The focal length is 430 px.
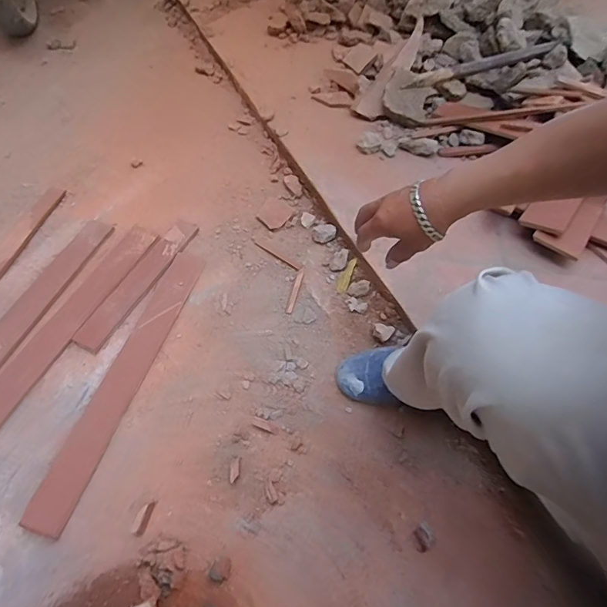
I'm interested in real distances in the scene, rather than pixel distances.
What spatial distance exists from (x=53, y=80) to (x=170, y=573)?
4.230 feet

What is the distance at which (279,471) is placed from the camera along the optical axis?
672mm

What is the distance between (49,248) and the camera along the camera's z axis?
0.865m

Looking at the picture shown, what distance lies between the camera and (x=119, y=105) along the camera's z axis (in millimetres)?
1124

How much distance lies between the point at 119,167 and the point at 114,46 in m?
0.593

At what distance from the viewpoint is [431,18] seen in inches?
47.69

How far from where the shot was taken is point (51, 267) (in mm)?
820

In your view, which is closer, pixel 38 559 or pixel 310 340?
pixel 38 559

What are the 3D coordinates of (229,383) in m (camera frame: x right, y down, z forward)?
(-0.127, 0.133, 0.737)

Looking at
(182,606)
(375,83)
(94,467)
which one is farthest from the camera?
(375,83)

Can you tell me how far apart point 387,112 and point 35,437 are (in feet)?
3.344

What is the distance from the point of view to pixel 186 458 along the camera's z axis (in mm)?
667

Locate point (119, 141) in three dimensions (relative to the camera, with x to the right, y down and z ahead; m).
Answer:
(-0.467, -0.412, 1.055)

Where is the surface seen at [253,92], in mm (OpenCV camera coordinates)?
(-138, -584, 1150)

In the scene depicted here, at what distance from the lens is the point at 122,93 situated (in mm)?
1150

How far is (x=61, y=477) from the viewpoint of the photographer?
0.621 m

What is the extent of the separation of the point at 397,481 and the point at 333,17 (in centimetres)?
136.8

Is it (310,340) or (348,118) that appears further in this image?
(348,118)

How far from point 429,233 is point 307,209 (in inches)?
20.91

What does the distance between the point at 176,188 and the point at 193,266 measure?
249 millimetres

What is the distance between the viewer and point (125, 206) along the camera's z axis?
0.934 metres

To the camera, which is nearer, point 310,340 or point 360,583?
point 360,583

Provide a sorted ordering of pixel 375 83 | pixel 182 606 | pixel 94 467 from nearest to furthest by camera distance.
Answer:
pixel 182 606 → pixel 94 467 → pixel 375 83
